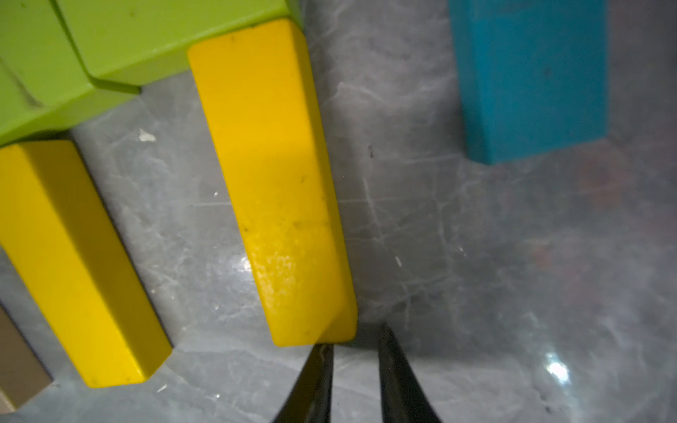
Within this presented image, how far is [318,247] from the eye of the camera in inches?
2.91

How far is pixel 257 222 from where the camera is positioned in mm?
73

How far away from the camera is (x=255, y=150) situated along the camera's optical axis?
0.222ft

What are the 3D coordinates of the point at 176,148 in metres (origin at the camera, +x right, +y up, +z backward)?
(-0.060, 0.019, -0.083)

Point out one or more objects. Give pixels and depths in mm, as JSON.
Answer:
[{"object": "blue block", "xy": [531, 80], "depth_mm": 56}, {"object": "yellow leg bar", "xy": [270, 190], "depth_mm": 70}]

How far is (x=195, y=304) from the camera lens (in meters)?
0.101

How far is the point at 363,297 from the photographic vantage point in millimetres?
93

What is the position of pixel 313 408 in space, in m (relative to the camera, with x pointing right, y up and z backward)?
(-0.010, -0.054, -0.068)

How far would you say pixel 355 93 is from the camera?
0.074 meters

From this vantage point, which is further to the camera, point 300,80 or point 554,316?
point 554,316

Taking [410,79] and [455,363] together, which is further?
[455,363]

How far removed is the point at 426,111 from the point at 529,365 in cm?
10.0

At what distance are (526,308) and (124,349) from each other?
15.5 cm

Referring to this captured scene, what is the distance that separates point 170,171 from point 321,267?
0.211 feet

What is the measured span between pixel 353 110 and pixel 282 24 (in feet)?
0.092

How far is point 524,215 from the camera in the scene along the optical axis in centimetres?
7.8

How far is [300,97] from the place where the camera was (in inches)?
2.48
